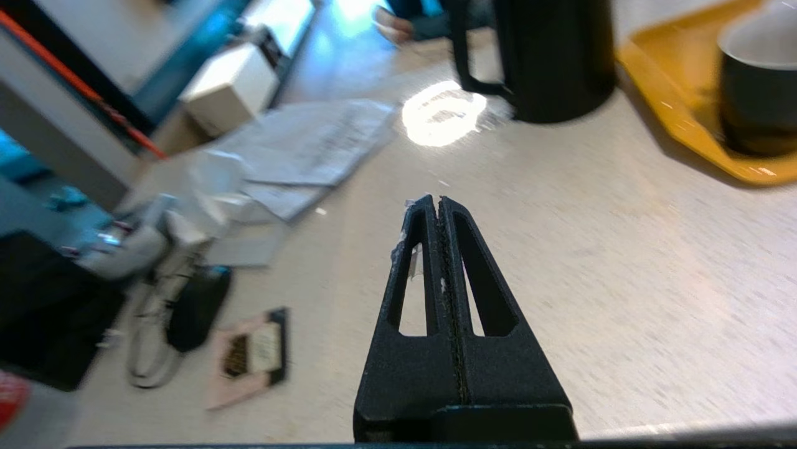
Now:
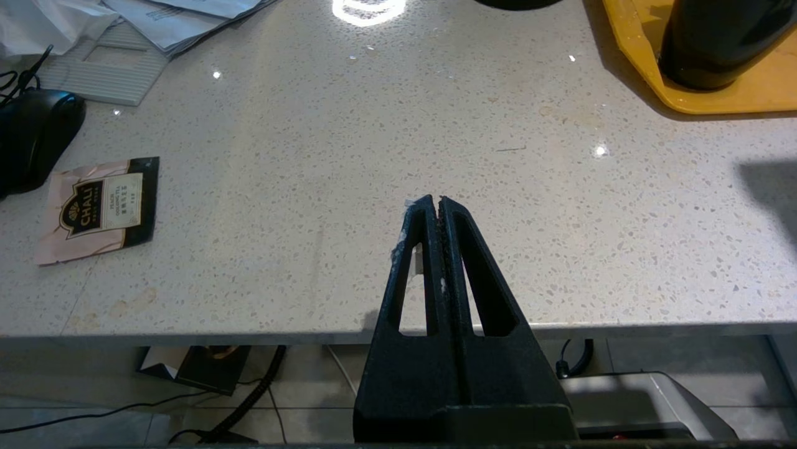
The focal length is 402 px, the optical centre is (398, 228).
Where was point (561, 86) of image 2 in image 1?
[624, 181]
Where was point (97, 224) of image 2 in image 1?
[246, 370]
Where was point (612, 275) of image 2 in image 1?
[727, 367]
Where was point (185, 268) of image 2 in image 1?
[315, 401]
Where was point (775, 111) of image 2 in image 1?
out of view
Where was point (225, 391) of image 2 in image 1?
out of view
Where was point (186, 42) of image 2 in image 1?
[300, 209]
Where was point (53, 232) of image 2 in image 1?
[216, 381]
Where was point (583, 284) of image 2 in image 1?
[695, 380]
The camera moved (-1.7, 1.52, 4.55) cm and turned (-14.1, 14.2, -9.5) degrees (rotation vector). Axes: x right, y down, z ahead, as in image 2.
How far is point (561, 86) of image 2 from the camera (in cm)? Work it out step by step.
Match in image 1: (624, 181)
Lens distortion: small
Corrected for the turn = (624, 181) rotated by (14.1, -14.2, 9.5) degrees = (526, 115)
Shift in x = 526 - 561 = -35 px
Pixels from centre = 526 - 398 = 128 px
Depth = (focal length * move right - pixels from centre * move ahead) / shift = (402 * (-1.7) - 128 * 4.55) / (-35) = (-683.4 - 582.4) / (-35) = -1265.8 / (-35) = 36.2 cm
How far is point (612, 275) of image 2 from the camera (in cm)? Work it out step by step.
Match in image 1: (727, 367)
Lens distortion: small
Corrected for the turn = (727, 367) rotated by (14.1, -14.2, 9.5) degrees = (560, 286)
Shift in x = 560 - 612 = -52 px
Pixels from centre = 560 - 398 = 162 px
Depth = (focal length * move right - pixels from centre * move ahead) / shift = (402 * (-1.7) - 162 * 4.55) / (-52) = (-683.4 - 737.1) / (-52) = -1420.5 / (-52) = 27.3 cm
